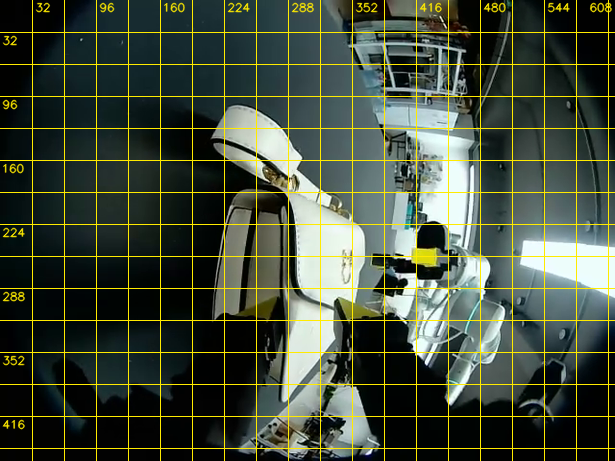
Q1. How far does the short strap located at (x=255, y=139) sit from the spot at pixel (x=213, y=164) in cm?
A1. 3.7 cm

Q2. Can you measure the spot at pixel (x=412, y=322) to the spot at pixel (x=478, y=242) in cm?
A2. 398.2 cm

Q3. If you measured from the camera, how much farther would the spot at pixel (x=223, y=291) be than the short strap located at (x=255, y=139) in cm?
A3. 2.7 cm

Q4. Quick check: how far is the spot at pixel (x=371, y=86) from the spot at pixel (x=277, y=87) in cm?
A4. 322.7 cm

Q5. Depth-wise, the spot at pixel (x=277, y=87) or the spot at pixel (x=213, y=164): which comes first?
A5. the spot at pixel (x=213, y=164)

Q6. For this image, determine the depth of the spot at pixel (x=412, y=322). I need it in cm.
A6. 181.5 cm

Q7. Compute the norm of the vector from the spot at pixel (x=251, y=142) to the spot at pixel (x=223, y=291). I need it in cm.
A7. 9.2 cm

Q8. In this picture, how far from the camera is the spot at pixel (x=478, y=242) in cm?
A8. 389.3 cm

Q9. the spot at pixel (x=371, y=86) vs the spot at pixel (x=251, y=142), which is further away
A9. the spot at pixel (x=371, y=86)

